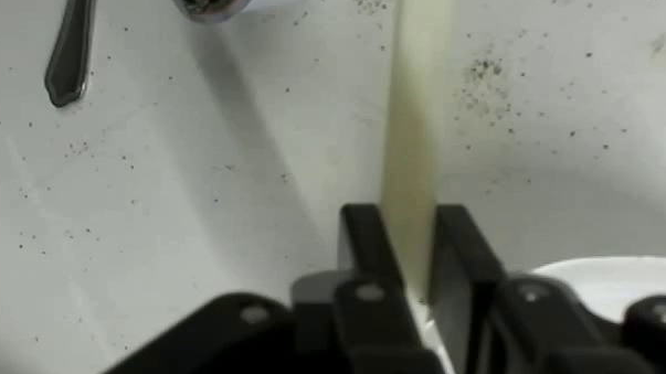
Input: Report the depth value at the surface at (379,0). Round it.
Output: Roughly 28 cm from the viewpoint.
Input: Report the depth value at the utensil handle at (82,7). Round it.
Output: Roughly 33 cm from the viewpoint.
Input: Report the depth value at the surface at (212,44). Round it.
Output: Roughly 31 cm from the viewpoint.
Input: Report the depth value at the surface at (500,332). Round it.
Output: Roughly 13 cm from the viewpoint.
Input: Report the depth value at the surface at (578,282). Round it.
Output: Roughly 21 cm from the viewpoint.
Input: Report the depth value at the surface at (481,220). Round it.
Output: Roughly 27 cm from the viewpoint.
